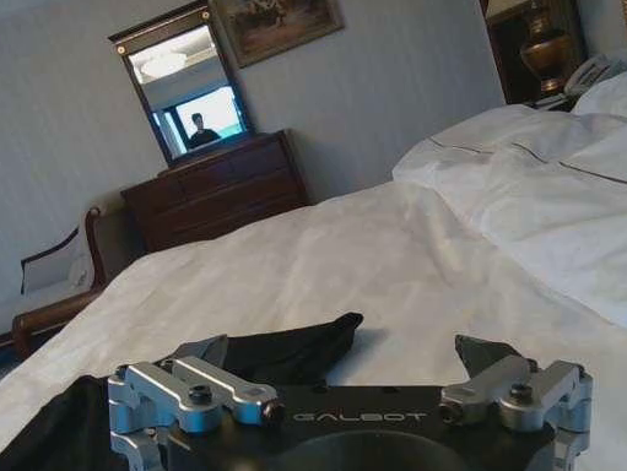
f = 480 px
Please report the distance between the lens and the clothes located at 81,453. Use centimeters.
58 cm.

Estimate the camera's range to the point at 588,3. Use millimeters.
2121 mm.

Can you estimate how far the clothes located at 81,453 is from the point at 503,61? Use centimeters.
344 cm.

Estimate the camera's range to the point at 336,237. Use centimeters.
106 cm.

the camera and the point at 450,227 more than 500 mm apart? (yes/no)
Yes.

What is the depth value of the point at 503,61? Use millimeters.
3263 mm.

